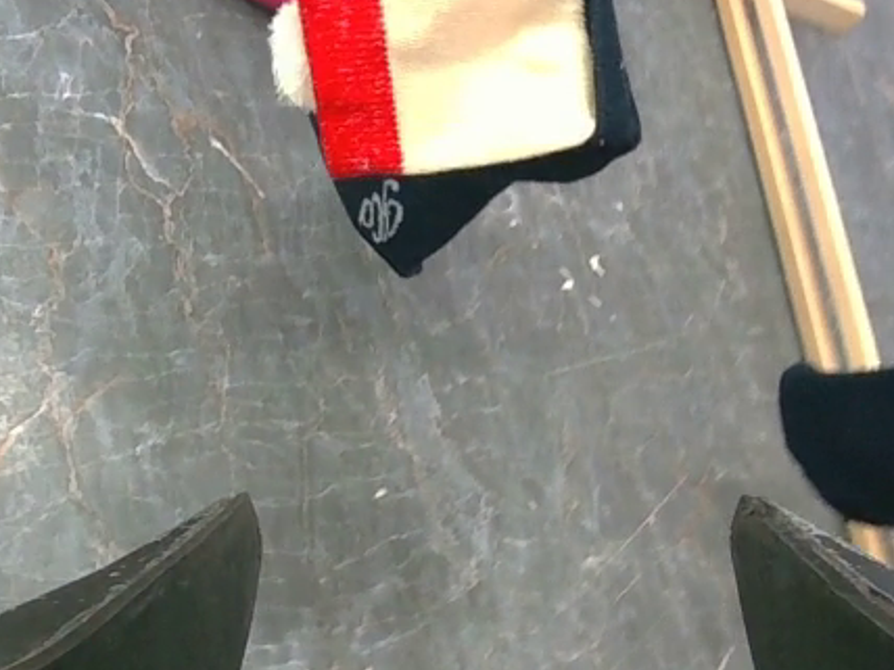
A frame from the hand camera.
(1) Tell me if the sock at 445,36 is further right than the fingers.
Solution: No
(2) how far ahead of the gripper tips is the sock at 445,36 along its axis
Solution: 8.9 cm from the fingertips.
